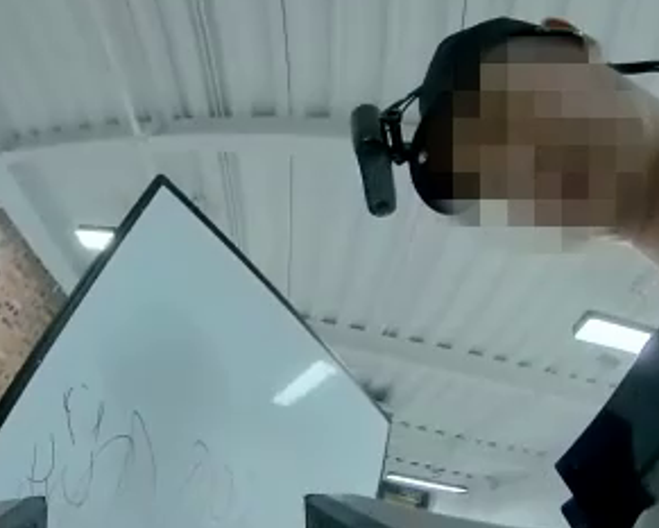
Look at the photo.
1. Pick the farther one: the surface at 109,116 or the surface at 62,266.
the surface at 62,266
2. Given the surface at 465,270 and the surface at 170,191, return the one closer to the camera.
the surface at 170,191
3. Find the distance between the surface at 180,477 and the camera. In centimetres, please. No need to be exact. Write numbers in words.
forty-eight centimetres
4. Need depth of the surface at 358,60 from the camera. In centimetres, please. No need to be exact. Write numbers in words.
one hundred fifty-eight centimetres
5. How far is the surface at 367,377 from me, looking through this camera? In centimetres, please. No need to be exact. Write numbers in words.
three hundred fifty-eight centimetres
